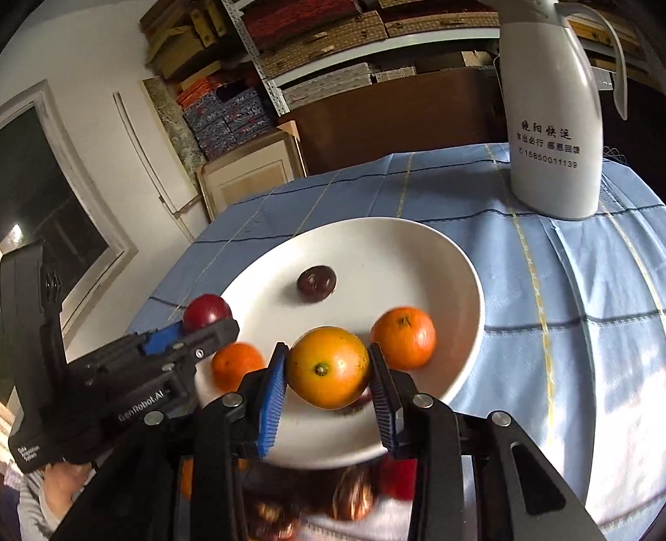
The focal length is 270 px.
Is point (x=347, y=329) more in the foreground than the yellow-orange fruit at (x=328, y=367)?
No
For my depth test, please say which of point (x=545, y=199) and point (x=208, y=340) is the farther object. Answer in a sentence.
When point (x=545, y=199) and point (x=208, y=340) are compared by camera distance, the farther is point (x=545, y=199).
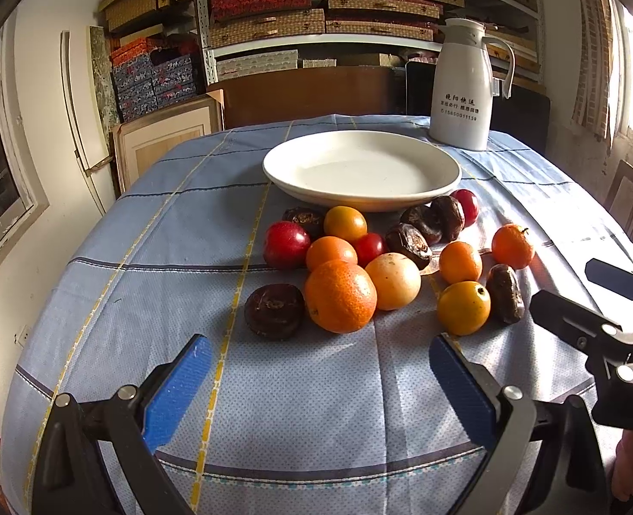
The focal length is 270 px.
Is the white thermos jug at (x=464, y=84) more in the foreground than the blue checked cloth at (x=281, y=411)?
No
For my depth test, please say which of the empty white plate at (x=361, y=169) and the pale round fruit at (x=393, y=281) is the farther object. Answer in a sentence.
When the empty white plate at (x=361, y=169) and the pale round fruit at (x=393, y=281) are compared by camera distance, the farther is the empty white plate.
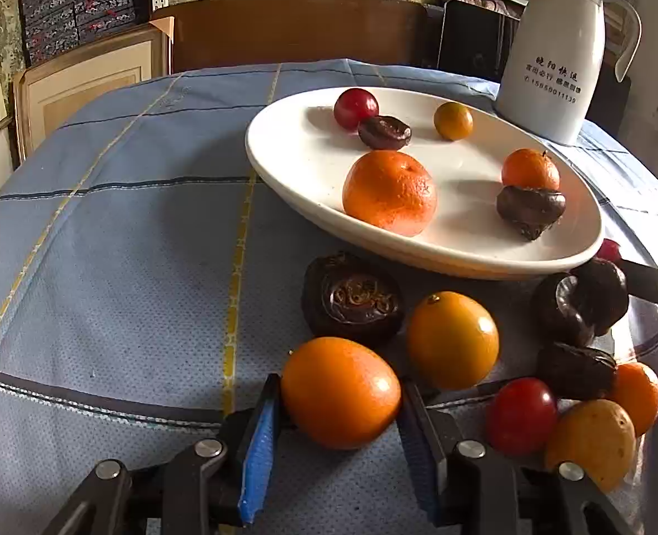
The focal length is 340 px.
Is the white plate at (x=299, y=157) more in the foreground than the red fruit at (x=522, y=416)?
No
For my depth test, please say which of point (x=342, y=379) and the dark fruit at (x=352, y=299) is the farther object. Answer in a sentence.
When point (x=342, y=379) and the dark fruit at (x=352, y=299) are compared by camera distance, the farther is the dark fruit at (x=352, y=299).
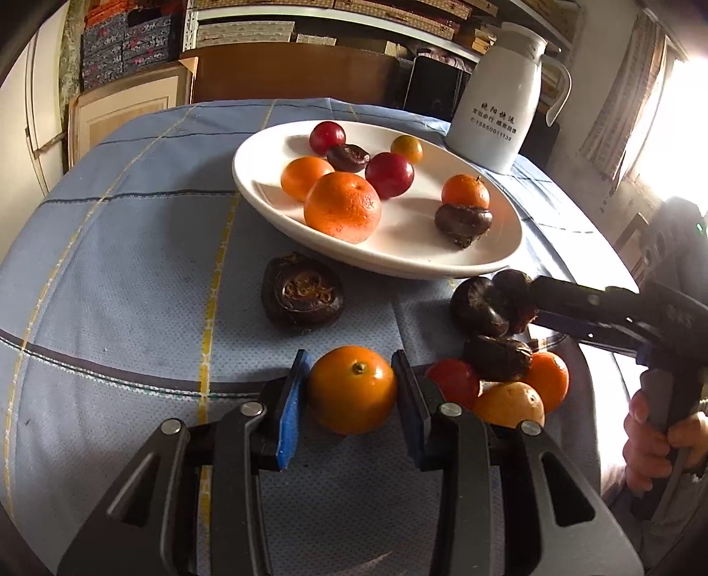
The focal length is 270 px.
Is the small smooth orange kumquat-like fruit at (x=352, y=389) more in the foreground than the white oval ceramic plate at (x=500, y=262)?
Yes
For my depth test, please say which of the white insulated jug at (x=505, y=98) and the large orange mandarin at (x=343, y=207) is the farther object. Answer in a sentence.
When the white insulated jug at (x=505, y=98) and the large orange mandarin at (x=343, y=207) are compared by camera distance, the farther is the white insulated jug.
